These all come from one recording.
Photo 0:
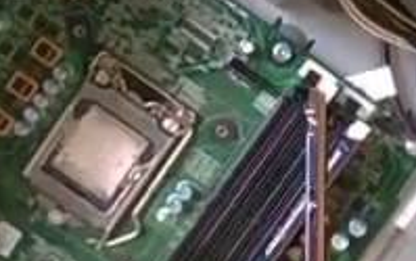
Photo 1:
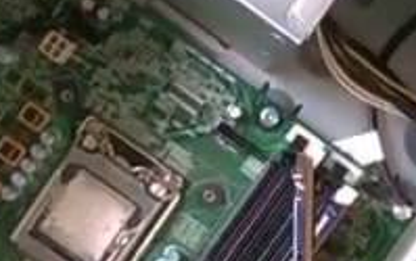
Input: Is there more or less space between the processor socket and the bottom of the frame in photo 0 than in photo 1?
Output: more
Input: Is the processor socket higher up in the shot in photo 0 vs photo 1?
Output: yes
